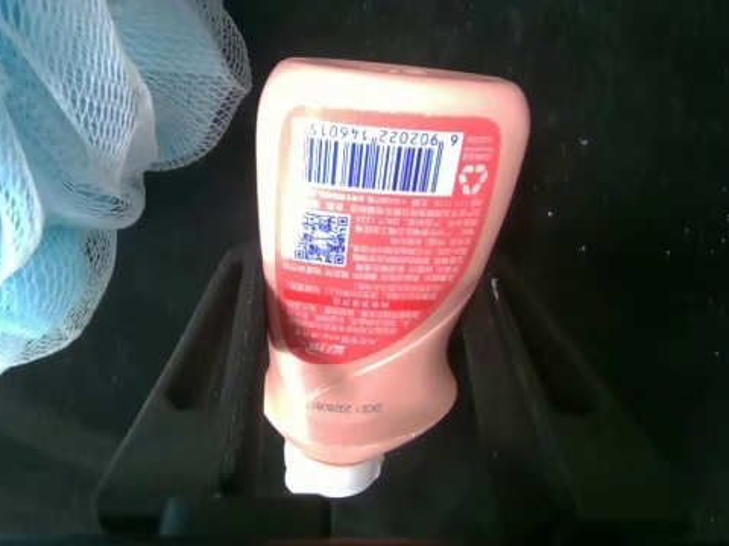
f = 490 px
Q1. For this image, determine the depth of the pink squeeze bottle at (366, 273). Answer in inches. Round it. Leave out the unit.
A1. 4

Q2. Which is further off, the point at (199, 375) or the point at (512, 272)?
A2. point at (512, 272)

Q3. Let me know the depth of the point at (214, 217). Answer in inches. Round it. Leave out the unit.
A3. 5

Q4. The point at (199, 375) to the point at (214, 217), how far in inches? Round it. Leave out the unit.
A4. 2

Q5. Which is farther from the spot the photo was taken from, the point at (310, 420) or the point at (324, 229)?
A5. point at (310, 420)

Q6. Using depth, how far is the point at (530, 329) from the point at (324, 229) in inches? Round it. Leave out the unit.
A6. 2

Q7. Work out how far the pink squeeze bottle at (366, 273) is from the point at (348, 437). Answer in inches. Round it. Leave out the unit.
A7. 2

